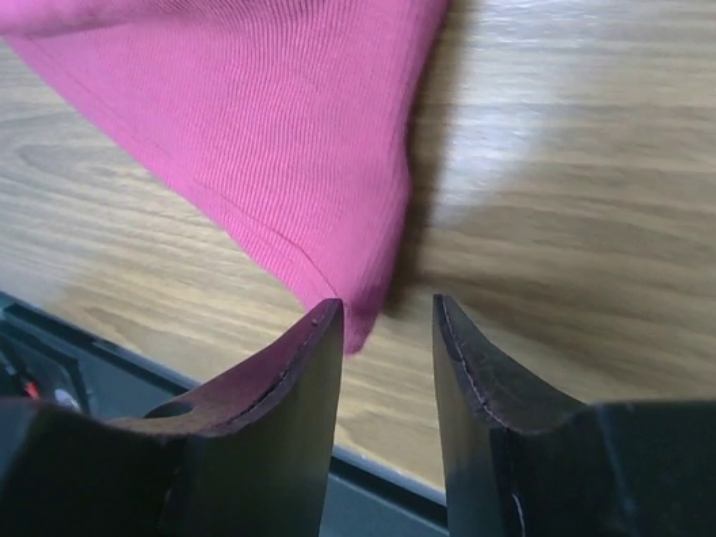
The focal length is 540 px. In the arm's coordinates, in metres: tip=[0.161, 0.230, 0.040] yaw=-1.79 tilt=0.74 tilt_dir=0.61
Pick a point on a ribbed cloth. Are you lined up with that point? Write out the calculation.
Ribbed cloth: pixel (247, 48)
Spot straight below the gripper: (420, 286)
Gap right in the picture ≈ -0.053 m
Gap up in the picture ≈ 0.067 m
Picture right, in the arm's axes = (cos(yaw), sin(yaw)) = (cos(-1.79), sin(-1.79)) = (-0.217, -0.976)
Picture up, in the arm's axes = (-sin(yaw), cos(yaw)) = (0.976, -0.217)
Move = gap right × picture right + gap up × picture up = -0.053 × (-0.217, -0.976) + 0.067 × (0.976, -0.217) = (0.077, 0.037) m
Target = tip + move = (0.161, 0.230) + (0.077, 0.037) = (0.238, 0.267) m
Length of the move = √(0.077² + 0.037²) = 0.085 m
Lined up (within 0.02 m)? 0.085 ≥ 0.02, so no
